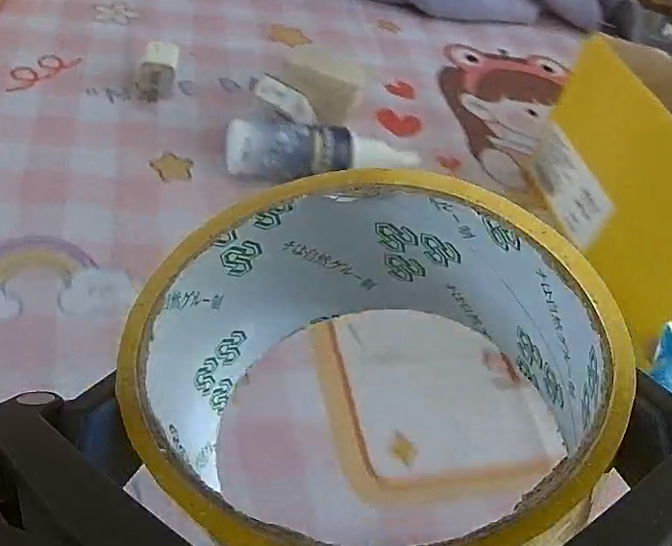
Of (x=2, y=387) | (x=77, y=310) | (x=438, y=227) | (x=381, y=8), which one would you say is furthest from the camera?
(x=381, y=8)

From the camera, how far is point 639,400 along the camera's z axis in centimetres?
11.0

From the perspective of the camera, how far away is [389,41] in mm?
597

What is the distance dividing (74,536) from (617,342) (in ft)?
0.28

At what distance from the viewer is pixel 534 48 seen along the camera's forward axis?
2.223 ft

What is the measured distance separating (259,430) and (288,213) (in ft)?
0.61

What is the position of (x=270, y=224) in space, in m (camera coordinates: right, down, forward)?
(-0.013, -0.010, 0.143)

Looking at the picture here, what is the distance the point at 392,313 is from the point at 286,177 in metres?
0.11

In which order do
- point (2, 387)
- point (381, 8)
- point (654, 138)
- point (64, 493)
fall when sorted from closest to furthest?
point (64, 493) < point (2, 387) < point (654, 138) < point (381, 8)

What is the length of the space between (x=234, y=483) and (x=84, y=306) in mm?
110

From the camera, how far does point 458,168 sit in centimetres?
48.8

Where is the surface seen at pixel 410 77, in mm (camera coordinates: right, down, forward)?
(59, -157, 562)

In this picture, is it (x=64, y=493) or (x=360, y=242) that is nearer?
(x=64, y=493)

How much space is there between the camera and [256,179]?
0.42 m

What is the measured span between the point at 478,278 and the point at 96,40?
429 millimetres

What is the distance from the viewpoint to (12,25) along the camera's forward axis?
46.8cm

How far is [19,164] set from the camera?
377mm

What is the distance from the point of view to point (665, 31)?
814 millimetres

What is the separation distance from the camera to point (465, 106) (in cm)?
55.5

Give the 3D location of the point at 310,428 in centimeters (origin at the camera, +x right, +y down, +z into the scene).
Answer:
(-1.2, 6.9, 31.6)

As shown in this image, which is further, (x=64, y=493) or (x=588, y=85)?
(x=588, y=85)

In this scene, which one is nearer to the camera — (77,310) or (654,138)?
(77,310)

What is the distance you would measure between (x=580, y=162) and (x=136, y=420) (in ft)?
1.30
